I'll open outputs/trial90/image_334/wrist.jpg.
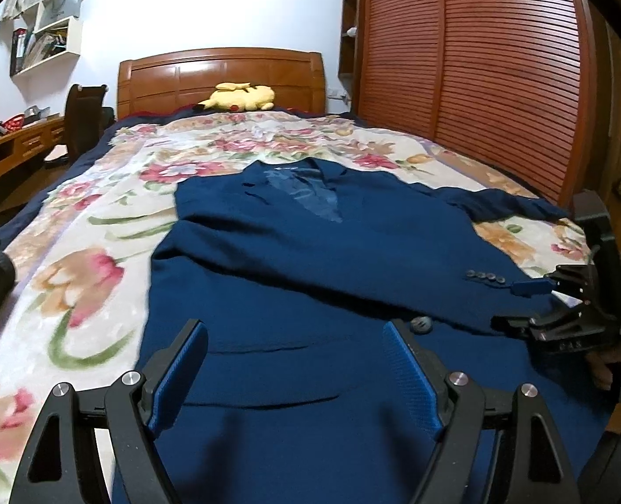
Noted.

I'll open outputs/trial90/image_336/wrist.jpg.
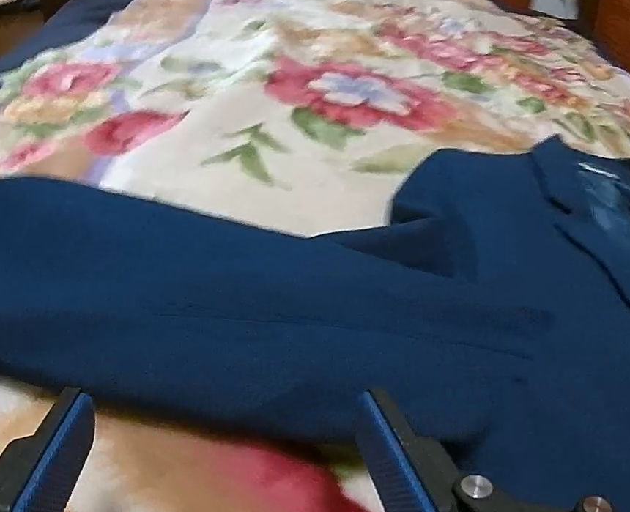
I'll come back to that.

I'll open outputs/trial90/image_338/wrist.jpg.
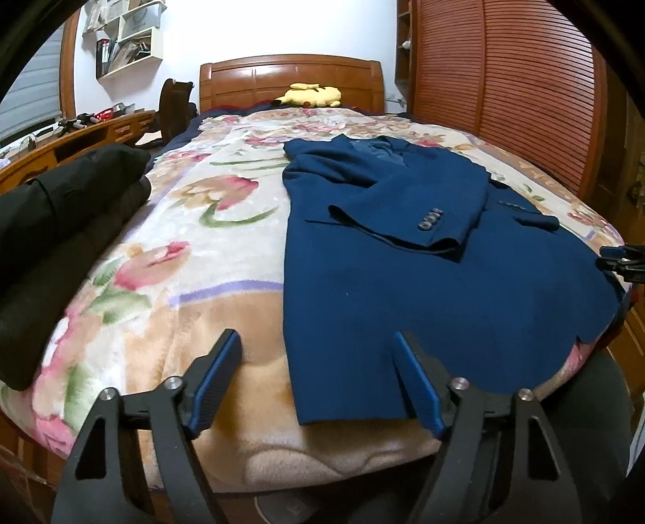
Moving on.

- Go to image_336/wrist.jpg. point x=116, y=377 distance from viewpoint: 141 millimetres
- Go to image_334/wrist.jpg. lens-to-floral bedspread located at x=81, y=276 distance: 226 millimetres
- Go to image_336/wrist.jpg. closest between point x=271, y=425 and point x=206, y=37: Point x=271, y=425
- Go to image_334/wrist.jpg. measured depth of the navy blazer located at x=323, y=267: 245 millimetres
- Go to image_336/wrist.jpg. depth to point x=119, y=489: 126 millimetres
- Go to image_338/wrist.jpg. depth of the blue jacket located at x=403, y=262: 172 millimetres
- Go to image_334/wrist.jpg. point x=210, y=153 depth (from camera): 703 millimetres
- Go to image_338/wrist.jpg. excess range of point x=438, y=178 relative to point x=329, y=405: 280 millimetres
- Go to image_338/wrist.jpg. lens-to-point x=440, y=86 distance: 1013 millimetres
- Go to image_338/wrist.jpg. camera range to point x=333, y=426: 94 millimetres
